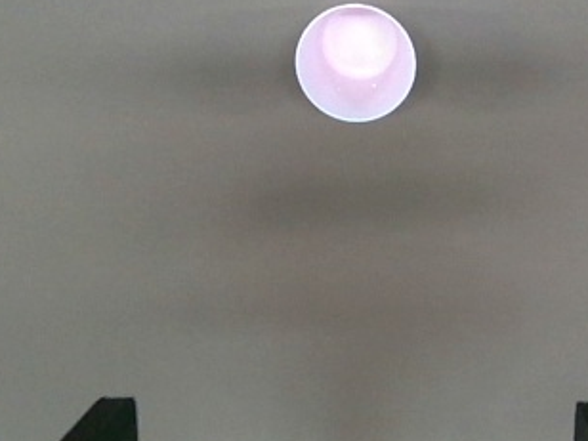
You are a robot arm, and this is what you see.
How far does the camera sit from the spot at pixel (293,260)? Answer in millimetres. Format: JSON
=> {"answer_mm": 618}
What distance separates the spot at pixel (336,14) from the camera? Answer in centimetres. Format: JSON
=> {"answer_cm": 51.5}
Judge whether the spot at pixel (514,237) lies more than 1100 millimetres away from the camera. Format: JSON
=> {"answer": false}
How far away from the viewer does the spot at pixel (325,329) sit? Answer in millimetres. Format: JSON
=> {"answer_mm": 643}
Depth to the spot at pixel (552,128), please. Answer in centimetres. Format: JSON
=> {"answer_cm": 54.7}
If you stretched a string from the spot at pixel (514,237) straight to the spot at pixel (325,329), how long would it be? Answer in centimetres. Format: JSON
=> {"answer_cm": 17.7}
